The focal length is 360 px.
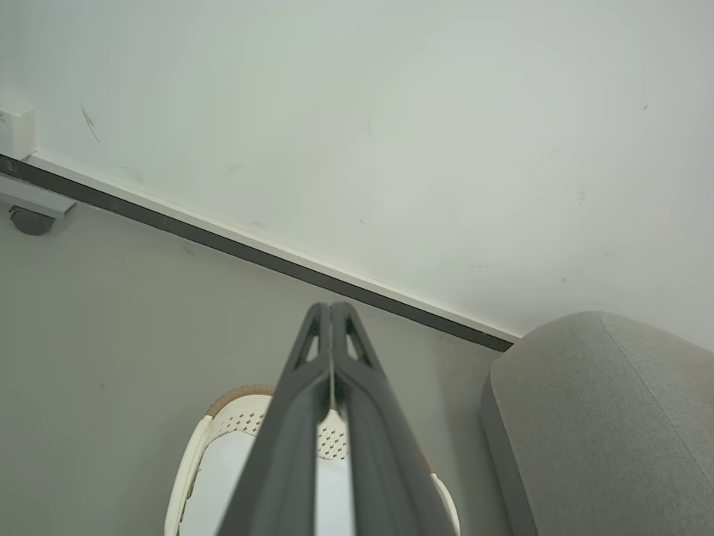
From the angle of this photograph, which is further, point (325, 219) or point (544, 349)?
point (325, 219)

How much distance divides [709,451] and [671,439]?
1.44 inches

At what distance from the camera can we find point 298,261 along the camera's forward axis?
805 mm

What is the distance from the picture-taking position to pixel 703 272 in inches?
33.51

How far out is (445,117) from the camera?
0.648 meters

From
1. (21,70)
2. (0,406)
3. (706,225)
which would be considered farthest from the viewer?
(706,225)

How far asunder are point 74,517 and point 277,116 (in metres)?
0.642

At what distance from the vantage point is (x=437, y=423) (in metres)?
0.718

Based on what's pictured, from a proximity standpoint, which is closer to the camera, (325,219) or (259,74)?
(259,74)

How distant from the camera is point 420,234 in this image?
2.574ft

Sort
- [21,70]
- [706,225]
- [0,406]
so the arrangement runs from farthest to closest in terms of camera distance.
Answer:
[706,225], [21,70], [0,406]

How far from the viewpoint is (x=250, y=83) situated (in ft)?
1.977

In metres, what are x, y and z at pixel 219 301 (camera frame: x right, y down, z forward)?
(-0.271, 0.066, 0.690)

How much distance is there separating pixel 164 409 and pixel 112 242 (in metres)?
0.371

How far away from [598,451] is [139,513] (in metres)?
0.587

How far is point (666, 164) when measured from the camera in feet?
2.309

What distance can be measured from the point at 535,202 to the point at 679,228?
31.6 cm

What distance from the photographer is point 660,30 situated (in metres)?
0.579

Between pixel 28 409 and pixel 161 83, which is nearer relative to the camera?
pixel 28 409

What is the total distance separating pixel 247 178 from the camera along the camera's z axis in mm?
699

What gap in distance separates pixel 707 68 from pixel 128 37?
0.931m

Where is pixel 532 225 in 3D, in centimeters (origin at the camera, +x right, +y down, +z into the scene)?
(35.7, -8.7, 77.7)

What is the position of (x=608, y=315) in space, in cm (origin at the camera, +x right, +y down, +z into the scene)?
(40.8, 7.8, 61.9)
